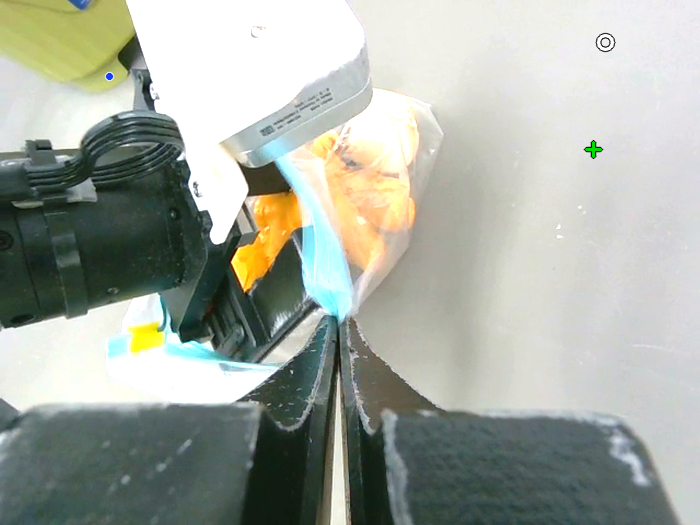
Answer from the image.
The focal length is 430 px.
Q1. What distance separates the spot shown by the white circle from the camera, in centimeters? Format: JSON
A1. {"answer_cm": 24.0}

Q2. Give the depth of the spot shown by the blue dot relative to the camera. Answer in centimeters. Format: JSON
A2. {"answer_cm": 37.5}

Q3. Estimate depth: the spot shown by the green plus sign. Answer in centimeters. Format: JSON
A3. {"answer_cm": 22.9}

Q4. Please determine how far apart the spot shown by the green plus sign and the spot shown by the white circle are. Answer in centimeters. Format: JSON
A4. {"answer_cm": 6.6}

